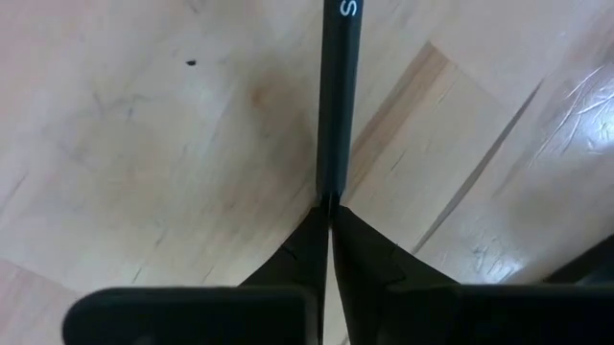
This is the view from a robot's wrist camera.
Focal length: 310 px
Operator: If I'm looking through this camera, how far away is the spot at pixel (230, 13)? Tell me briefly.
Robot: 9.1 cm.
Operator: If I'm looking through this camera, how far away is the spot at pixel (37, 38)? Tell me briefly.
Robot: 8.6 cm.
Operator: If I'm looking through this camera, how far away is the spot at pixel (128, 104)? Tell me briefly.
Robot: 9.3 cm.
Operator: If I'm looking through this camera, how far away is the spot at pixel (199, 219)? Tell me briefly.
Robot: 10.4 cm.
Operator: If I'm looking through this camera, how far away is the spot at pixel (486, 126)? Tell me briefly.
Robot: 11.1 cm.
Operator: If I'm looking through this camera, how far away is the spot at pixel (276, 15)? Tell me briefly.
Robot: 9.3 cm.
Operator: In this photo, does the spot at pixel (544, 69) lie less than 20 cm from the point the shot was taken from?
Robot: yep
